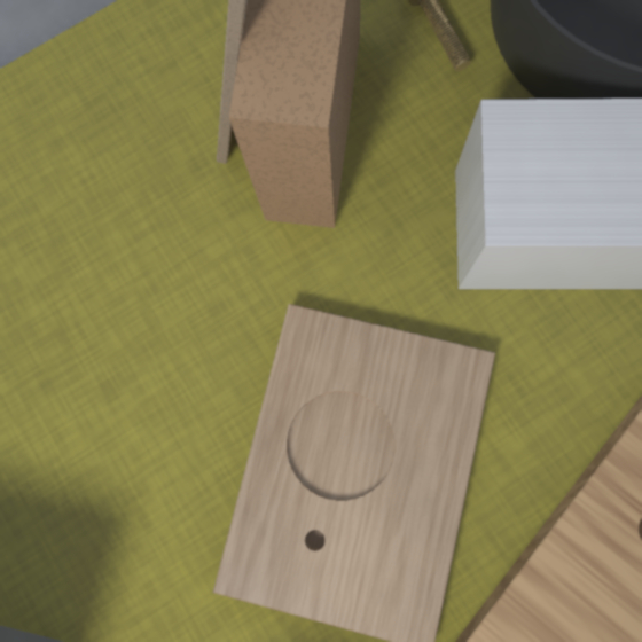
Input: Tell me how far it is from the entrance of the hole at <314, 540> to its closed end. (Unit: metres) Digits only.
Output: 0.01
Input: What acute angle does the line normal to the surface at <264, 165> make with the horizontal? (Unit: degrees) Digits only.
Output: 0
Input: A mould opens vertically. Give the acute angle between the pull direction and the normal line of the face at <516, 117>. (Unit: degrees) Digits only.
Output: 0
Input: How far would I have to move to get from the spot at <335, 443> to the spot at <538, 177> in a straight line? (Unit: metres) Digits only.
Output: 0.13
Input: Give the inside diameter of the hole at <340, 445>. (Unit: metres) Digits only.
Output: 0.04
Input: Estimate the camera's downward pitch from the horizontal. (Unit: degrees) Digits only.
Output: 79
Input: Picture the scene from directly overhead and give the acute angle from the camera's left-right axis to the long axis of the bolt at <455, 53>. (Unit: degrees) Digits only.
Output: 66
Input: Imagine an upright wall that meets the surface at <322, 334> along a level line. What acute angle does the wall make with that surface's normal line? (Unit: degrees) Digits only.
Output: 0
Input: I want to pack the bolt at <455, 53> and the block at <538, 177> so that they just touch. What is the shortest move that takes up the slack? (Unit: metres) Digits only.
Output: 0.04
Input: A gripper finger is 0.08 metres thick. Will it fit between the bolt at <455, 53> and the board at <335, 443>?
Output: yes
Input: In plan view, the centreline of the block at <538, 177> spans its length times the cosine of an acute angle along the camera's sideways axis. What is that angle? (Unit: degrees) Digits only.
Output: 1
